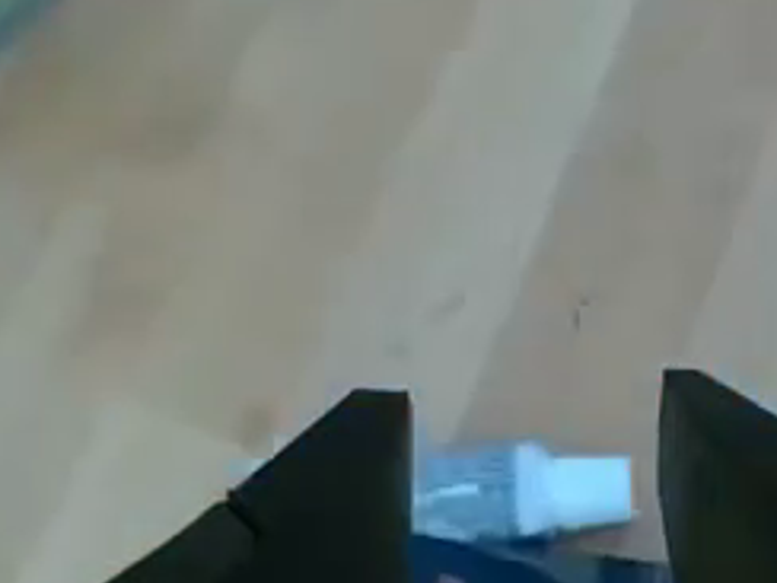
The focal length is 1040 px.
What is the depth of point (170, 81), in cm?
33.2
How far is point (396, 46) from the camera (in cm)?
32.0
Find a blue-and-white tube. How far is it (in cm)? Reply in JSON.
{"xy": [520, 495], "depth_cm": 24.2}
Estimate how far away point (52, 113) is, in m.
0.337
